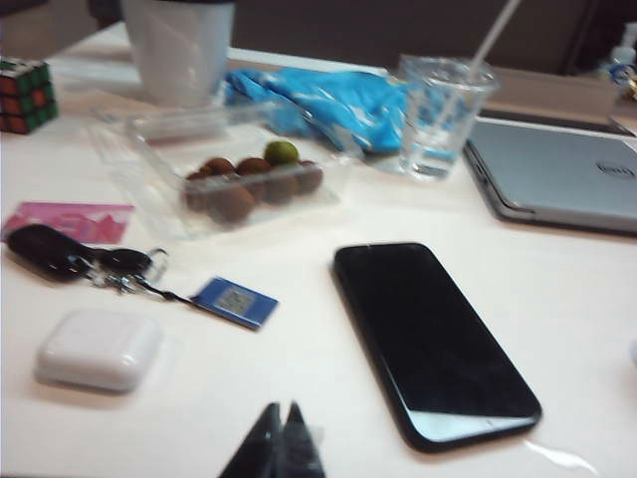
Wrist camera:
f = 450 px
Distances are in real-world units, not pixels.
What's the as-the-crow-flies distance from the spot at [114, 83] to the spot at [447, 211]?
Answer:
About 0.467 metres
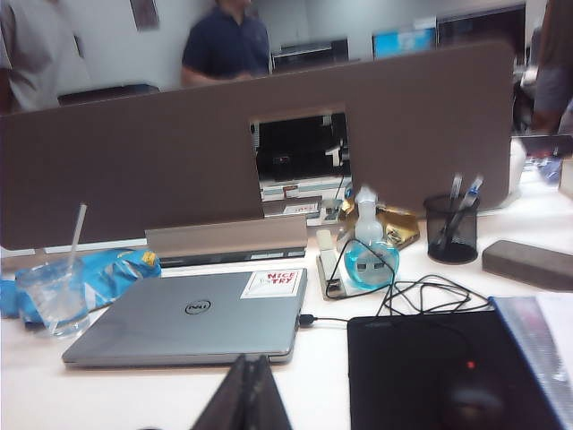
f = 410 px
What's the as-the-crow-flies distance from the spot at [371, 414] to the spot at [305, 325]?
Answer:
About 0.182 metres
